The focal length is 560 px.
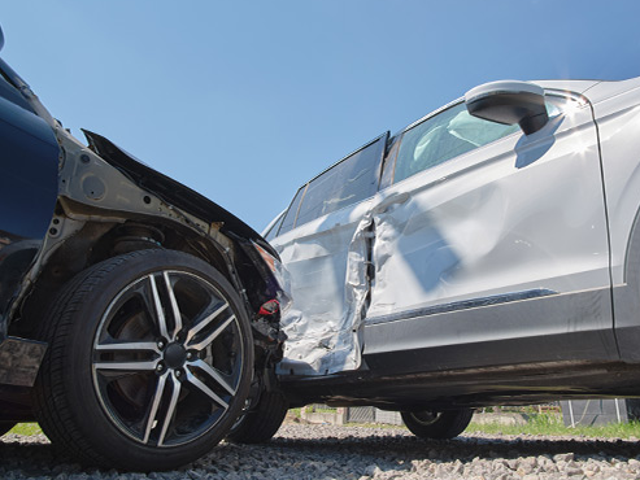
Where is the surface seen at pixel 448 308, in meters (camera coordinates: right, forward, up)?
(0.54, 2.33, -0.29)

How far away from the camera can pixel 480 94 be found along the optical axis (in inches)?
86.9

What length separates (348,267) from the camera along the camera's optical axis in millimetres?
3169

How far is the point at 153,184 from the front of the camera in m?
2.40

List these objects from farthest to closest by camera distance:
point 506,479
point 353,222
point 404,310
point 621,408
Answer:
point 621,408 → point 353,222 → point 404,310 → point 506,479

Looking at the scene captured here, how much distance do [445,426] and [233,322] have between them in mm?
2627

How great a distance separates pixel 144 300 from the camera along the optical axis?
216 cm

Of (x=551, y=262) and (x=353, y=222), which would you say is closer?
(x=551, y=262)

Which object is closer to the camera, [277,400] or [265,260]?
[265,260]

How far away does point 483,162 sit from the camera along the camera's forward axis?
2.44 meters

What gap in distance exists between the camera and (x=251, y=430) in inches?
134

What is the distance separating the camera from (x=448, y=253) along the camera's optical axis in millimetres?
2471

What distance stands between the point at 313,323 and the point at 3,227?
209 cm

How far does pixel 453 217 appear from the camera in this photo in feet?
8.22

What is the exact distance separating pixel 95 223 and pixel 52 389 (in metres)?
0.66

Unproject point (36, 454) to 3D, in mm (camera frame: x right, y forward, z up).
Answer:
(-1169, 2480, -896)

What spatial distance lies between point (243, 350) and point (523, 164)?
1416 mm

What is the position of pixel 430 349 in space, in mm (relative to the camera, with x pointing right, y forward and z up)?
(470, 2348, -466)

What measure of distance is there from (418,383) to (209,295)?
101 centimetres

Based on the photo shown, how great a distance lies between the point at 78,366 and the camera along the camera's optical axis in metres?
1.91

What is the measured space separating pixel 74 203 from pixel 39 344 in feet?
1.72

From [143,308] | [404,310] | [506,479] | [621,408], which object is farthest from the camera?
[621,408]

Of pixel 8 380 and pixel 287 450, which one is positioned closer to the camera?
pixel 8 380
